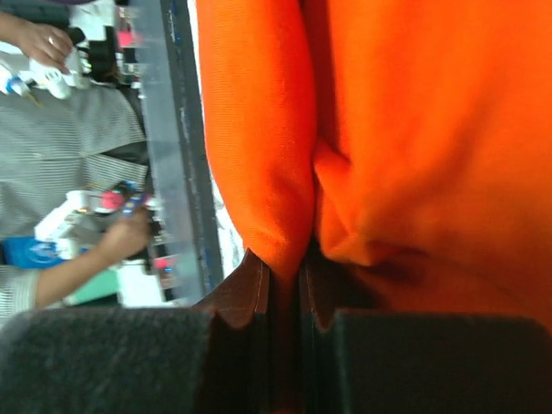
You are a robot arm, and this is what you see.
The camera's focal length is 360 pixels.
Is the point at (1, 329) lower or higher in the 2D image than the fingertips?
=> Lower.
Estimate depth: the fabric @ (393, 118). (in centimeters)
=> 9 centimetres.
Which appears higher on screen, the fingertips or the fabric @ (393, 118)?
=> The fabric @ (393, 118).
